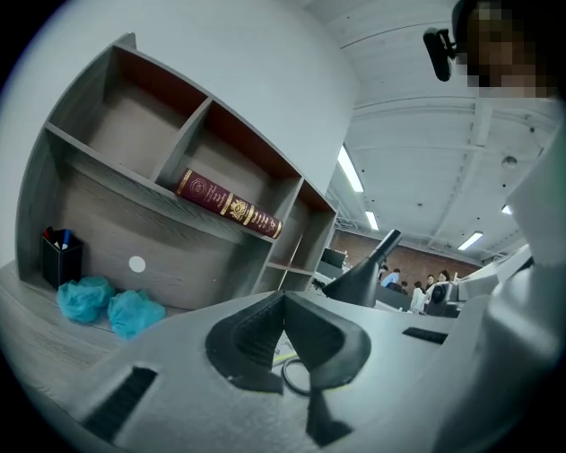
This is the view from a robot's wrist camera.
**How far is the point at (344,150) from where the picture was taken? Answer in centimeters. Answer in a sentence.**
Along the camera's viewing axis, the point at (344,150) is 150.8 centimeters out.

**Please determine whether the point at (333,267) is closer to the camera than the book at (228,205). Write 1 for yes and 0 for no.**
0

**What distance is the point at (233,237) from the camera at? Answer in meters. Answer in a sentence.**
The z-distance from the camera to the point at (233,237) is 0.399 meters.

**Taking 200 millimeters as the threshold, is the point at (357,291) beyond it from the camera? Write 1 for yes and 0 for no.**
1

